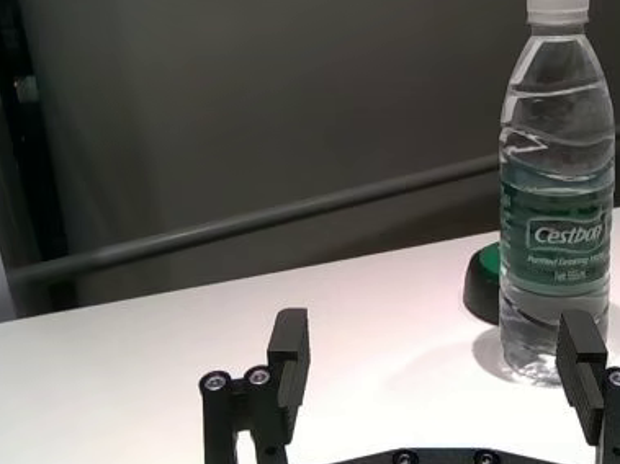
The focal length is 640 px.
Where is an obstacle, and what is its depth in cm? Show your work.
Pixel: (555, 213)
Edges: (500, 184), (614, 186)
Span in the image = sqrt((614 - 500)^2 + (186 - 184)^2) = 114 px
Physical span ≈ 6.1 cm
Distance = focal length * physical span / span in the image = 640 * 6.1 / 114 = 34.2 cm
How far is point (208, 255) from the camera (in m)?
0.952
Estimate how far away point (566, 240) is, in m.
0.344
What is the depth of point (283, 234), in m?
0.998
